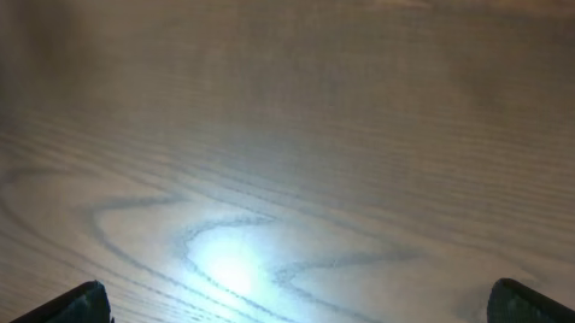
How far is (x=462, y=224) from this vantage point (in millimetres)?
282

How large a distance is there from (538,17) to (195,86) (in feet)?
0.85

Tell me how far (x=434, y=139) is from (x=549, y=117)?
7.7 centimetres

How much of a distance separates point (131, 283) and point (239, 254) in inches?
4.27

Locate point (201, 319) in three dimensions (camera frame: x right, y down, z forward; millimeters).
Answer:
(-74, 137, 336)

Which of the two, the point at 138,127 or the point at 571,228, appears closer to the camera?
the point at 571,228

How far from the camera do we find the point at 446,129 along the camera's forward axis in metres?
0.28

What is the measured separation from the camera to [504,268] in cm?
27.6

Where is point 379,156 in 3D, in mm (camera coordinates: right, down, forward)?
(69, -4, 295)

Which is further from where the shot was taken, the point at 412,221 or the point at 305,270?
the point at 305,270

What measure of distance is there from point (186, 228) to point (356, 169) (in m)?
0.15

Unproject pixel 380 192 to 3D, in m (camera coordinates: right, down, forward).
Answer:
(0.071, 0.023, 0.296)

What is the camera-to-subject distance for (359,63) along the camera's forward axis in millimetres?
297

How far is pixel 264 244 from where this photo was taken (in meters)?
0.32

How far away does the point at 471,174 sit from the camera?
28.0 centimetres

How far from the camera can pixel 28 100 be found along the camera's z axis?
373 millimetres

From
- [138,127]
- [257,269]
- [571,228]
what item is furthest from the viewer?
[138,127]

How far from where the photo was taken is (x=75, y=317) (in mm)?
79

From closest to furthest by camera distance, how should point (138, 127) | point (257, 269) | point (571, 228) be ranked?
point (571, 228) → point (257, 269) → point (138, 127)

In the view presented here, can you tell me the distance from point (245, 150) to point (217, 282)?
0.12 m

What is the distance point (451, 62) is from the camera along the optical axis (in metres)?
0.28

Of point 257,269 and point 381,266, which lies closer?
point 381,266

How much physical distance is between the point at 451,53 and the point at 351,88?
0.07m
